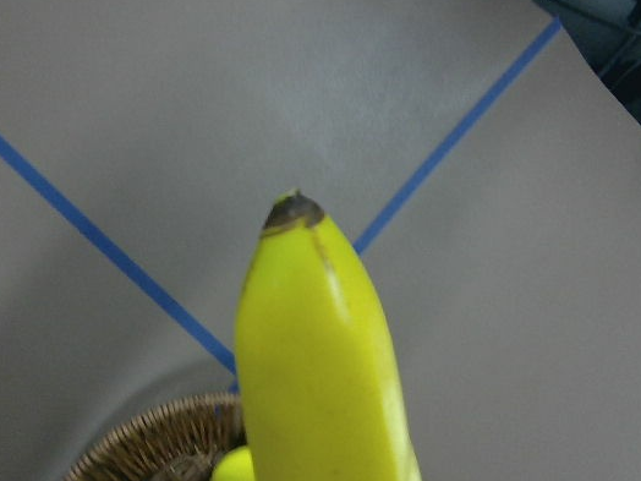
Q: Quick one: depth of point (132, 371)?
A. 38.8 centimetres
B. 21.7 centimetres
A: A
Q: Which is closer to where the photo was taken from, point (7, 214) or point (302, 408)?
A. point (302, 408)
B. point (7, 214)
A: A
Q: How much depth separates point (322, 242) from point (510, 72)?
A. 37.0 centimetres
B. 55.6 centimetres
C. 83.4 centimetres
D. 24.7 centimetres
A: A
